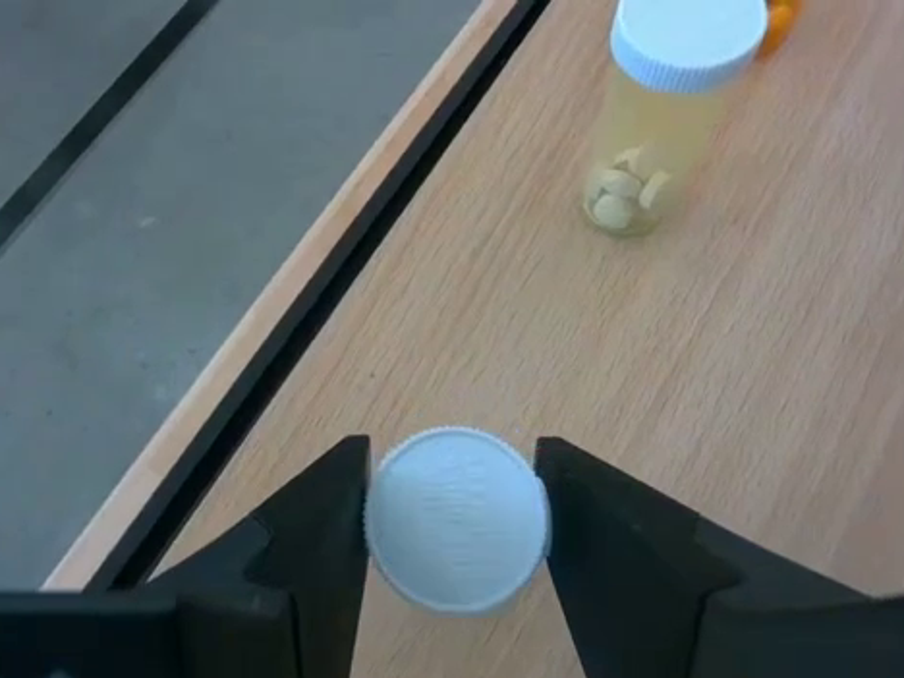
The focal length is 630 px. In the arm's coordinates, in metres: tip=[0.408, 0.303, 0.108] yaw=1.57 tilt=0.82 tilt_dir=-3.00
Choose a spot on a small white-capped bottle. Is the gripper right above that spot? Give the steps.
Small white-capped bottle: at (454, 520)
Where the gripper would land: (455, 462)
Gap right in the picture ≈ 0.001 m
Gap up in the picture ≈ -0.014 m
Picture right, in the arm's axes = (cos(yaw), sin(yaw)) = (cos(1.57), sin(1.57)) = (0.001, 1.000)
Picture up, in the arm's axes = (-sin(yaw), cos(yaw)) = (-1.000, 0.001)
Move = gap right × picture right + gap up × picture up = 0.001 × (0.001, 1.000) + (-0.014) × (-1.000, 0.001) = (0.014, 0.001) m
Goal = tip + move = (0.408, 0.303) + (0.014, 0.001) = (0.422, 0.304) m
Length of the move = √(0.014² + 0.001²) = 0.014 m
Lined up (within 0.02 m)? 0.014 < 0.02, so yes
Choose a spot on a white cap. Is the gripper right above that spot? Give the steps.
White cap: at (688, 35)
Where the gripper would land: (455, 462)
Gap right in the picture ≈ 0.046 m
Gap up in the picture ≈ 0.069 m
Picture right, in the arm's axes = (cos(yaw), sin(yaw)) = (cos(1.57), sin(1.57)) = (0.001, 1.000)
Picture up, in the arm's axes = (-sin(yaw), cos(yaw)) = (-1.000, 0.001)
Move = gap right × picture right + gap up × picture up = 0.046 × (0.001, 1.000) + 0.069 × (-1.000, 0.001) = (-0.069, 0.046) m
Goal = tip + move = (0.408, 0.303) + (-0.069, 0.046) = (0.339, 0.349) m
Length of the move = √((-0.069)² + 0.046²) = 0.083 m
Lined up (within 0.02 m)? 0.083 ≥ 0.02, so no
